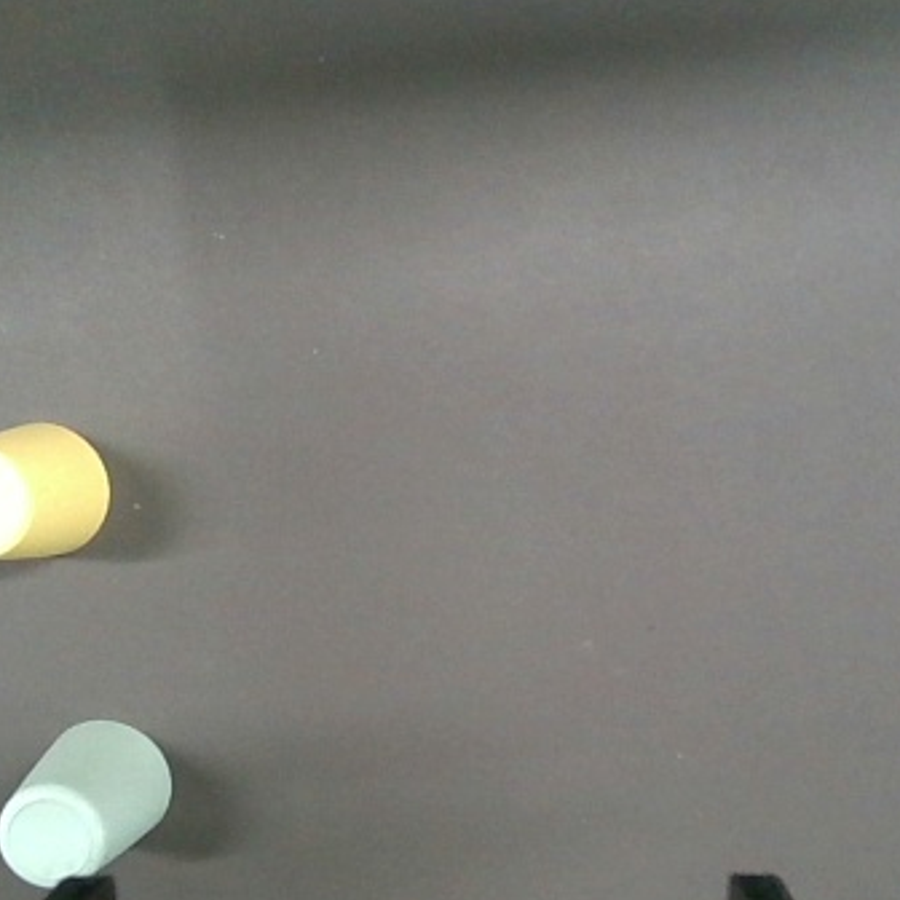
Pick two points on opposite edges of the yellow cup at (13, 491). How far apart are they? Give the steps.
Real span ≈ 6.9 cm
Opposite edges: (13, 429), (13, 558)
Span in the image = 558 - 429 = 129 px
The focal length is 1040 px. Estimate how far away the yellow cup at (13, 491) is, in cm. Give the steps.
Depth = focal length × real span / span in the image = 1040 × 6.9 / 129 = 55.6 cm
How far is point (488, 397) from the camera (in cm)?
58.3
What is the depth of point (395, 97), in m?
0.561
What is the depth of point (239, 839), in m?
0.618
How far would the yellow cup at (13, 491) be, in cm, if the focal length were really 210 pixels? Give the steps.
Depth = focal length × real span / span in the image = 210 × 6.9 / 129 = 11.2 cm
